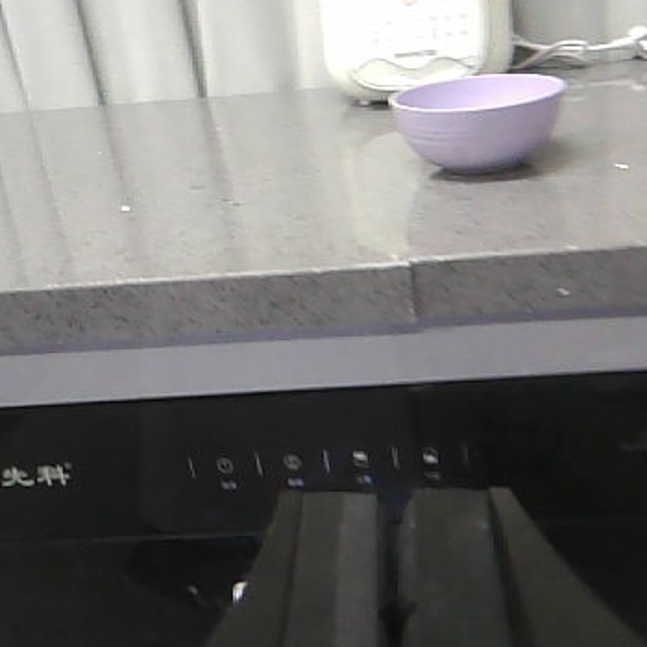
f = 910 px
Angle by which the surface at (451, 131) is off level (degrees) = 72
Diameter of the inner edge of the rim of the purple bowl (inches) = 4.9
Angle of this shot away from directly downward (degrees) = 66
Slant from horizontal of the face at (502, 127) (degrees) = 73
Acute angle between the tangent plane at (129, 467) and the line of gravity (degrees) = 1
